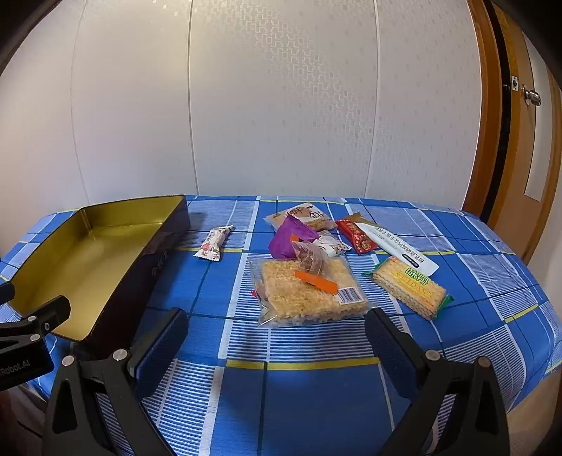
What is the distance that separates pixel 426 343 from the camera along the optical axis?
156 millimetres

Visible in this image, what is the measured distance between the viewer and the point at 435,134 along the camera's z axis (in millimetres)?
370

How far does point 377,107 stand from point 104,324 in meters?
0.551

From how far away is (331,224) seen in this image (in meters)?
0.313

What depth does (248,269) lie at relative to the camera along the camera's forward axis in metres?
0.252

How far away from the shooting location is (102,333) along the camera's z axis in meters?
0.120

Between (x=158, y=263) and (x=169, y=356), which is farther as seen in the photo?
(x=158, y=263)

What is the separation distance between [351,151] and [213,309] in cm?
40.8

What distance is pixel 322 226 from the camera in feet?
1.014

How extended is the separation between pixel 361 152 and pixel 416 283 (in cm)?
32.5

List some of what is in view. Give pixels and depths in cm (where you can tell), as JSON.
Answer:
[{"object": "empty gold-lined tin box", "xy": [176, 210], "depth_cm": 27.6}, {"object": "white panelled wall", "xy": [281, 105], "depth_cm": 36.3}, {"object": "blue checked cloth", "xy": [309, 396], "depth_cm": 13.1}, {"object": "wooden door", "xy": [520, 147]}, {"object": "small pink bar", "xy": [213, 242], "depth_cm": 27.3}, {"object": "red packet", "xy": [357, 235], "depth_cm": 28.8}]

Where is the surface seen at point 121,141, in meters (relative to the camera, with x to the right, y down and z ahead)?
(-0.378, -0.251, 0.377)

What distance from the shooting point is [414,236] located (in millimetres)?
314

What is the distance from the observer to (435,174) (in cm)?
42.9

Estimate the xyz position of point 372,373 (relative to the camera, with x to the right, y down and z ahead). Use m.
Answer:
(0.079, 0.106, 0.142)

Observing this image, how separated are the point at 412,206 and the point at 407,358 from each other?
17.66 inches

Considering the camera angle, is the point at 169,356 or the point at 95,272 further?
the point at 95,272

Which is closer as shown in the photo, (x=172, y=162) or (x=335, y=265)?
(x=335, y=265)
